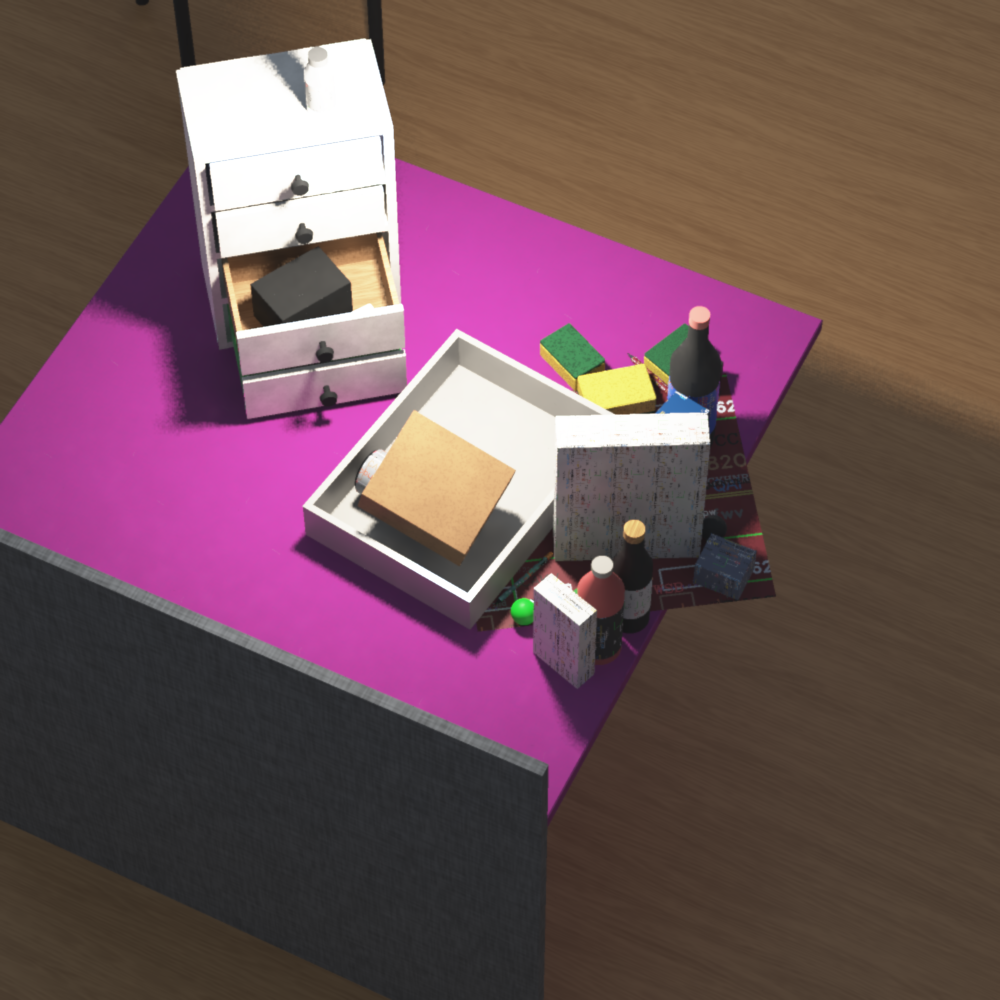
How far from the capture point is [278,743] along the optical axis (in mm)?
4382

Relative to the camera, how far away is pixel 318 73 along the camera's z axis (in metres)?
4.329

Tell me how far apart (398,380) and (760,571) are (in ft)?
2.074

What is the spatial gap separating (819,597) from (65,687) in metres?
1.462

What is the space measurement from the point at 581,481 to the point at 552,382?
30.7 cm

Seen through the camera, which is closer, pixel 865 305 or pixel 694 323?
pixel 694 323

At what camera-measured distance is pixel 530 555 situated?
451.5 cm

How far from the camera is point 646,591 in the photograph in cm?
435.9

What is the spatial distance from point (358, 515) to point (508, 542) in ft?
0.758

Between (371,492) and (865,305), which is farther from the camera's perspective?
(865,305)

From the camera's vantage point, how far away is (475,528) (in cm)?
441.8

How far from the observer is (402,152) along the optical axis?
5960mm

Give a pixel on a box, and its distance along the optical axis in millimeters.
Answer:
(302, 291), 4539 millimeters

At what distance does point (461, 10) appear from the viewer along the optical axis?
20.263 feet

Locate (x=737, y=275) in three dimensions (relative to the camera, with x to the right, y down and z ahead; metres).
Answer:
(0.454, -0.429, 5.782)

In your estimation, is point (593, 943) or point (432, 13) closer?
point (593, 943)

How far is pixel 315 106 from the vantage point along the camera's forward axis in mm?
4381

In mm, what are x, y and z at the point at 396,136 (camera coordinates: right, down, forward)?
(-205, -719, 5984)
